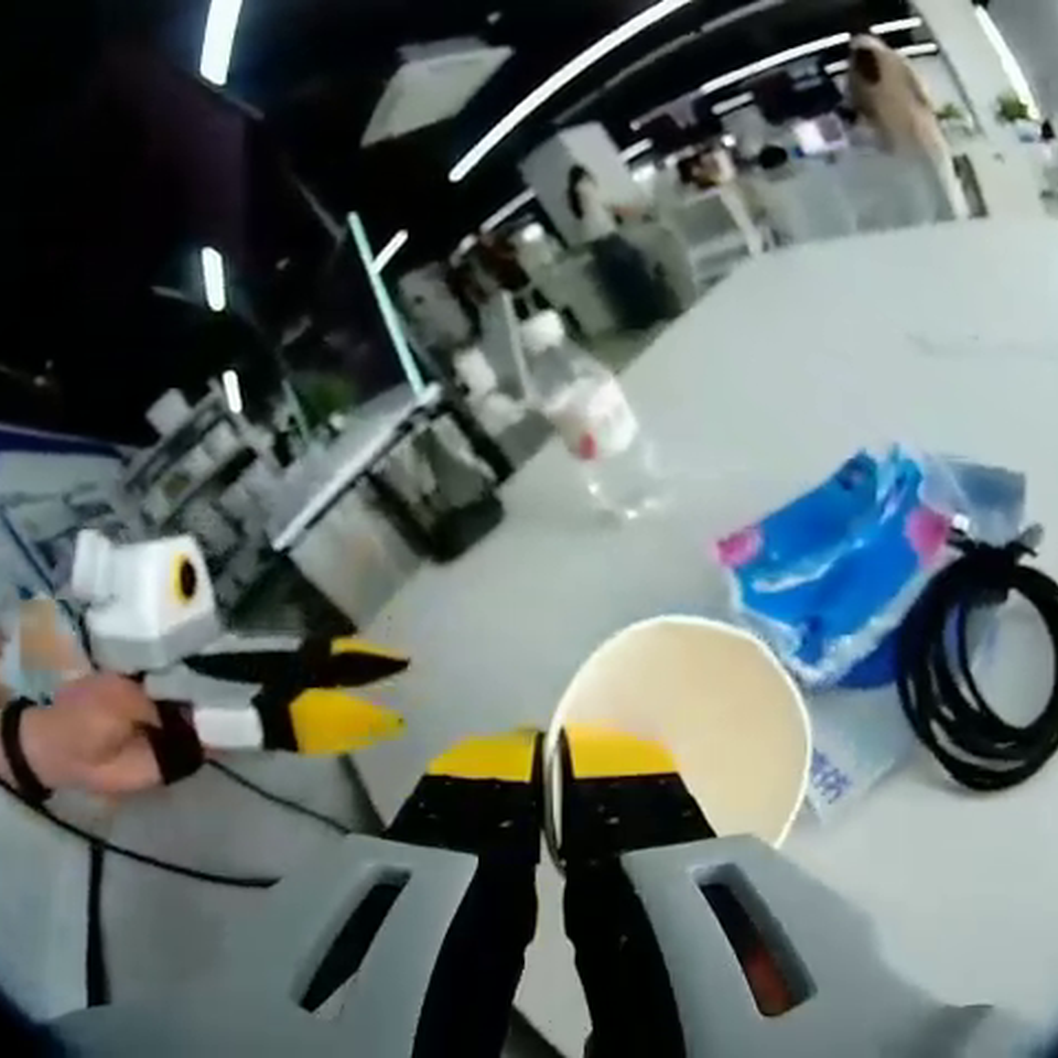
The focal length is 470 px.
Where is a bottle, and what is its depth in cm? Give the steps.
Position in the image: (574, 391)
Opposite edges: (558, 432), (622, 392)
Span in the image = √((622 − 558)² + (432 − 392)²) = 75 px
True span ≈ 5.6 cm
Depth = focal length × true span / span in the image = 470 × 5.6 / 75 = 35.1 cm
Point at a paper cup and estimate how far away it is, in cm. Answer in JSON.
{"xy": [693, 684], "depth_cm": 11.7}
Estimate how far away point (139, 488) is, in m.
3.10
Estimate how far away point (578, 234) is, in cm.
330.2
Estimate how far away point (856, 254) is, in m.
0.56
